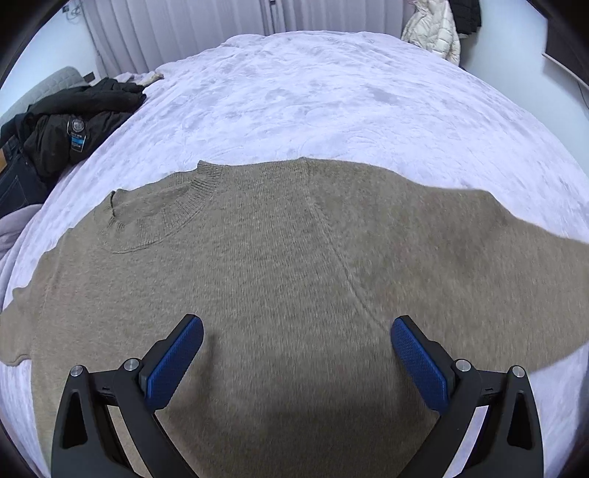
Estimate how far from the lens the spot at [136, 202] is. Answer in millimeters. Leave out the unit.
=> 191
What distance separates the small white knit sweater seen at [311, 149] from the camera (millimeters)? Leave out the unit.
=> small white knit sweater not visible
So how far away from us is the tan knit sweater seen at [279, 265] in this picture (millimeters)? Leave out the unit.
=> 140
